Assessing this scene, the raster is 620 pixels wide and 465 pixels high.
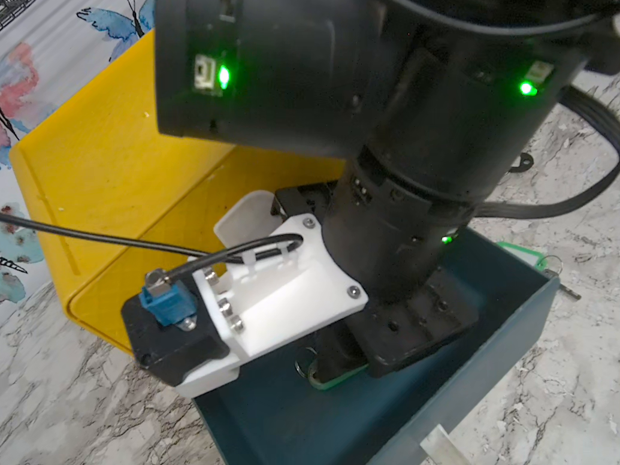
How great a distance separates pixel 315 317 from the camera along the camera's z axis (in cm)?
15.2

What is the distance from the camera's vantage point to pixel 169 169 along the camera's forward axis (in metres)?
0.21

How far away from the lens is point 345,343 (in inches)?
6.88

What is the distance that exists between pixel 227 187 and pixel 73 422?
374 mm

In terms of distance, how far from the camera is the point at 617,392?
268mm

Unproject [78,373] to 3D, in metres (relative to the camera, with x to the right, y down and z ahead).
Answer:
(-0.276, 0.158, 0.456)

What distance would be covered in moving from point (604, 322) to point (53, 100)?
2.193ft

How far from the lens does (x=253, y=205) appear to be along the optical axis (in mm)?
210

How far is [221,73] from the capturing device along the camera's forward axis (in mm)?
104

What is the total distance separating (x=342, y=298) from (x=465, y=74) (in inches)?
3.24

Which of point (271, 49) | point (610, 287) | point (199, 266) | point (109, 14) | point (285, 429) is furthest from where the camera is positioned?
point (109, 14)

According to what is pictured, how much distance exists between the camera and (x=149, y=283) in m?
0.13

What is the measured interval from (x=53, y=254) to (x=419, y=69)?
188mm

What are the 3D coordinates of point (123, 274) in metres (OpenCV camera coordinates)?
(-0.089, 0.019, 0.189)

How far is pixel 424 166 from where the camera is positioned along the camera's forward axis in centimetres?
12.3

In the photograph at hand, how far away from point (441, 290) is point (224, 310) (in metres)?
0.09

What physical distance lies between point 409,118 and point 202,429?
339 mm

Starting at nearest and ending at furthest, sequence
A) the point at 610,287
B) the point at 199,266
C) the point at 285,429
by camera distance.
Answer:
the point at 199,266
the point at 285,429
the point at 610,287

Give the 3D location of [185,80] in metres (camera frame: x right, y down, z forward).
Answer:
(-0.031, -0.034, 0.103)

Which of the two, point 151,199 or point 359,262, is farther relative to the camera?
point 151,199

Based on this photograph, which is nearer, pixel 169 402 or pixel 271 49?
pixel 271 49

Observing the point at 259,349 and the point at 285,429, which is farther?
the point at 285,429

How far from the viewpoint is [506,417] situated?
0.921ft
